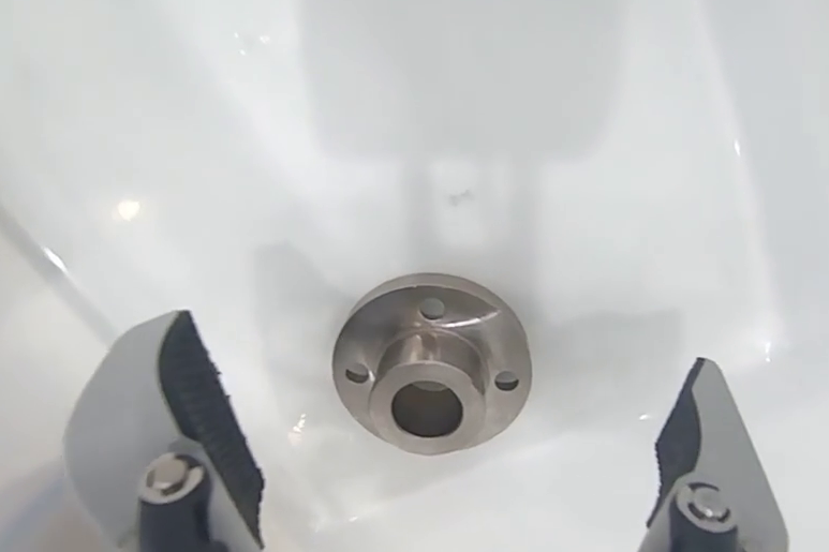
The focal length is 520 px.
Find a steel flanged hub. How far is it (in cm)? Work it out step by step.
Position in the image: (433, 376)
Endpoints: (331, 364), (531, 364)
Apparent size = 531 - 331 = 200 px
Real size ~ 5.4 cm
Distance = focal length * real size / apparent size = 520 * 5.4 / 200 = 14.0 cm
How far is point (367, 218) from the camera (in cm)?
13.2
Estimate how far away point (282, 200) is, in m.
0.131
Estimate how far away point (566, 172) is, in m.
0.123
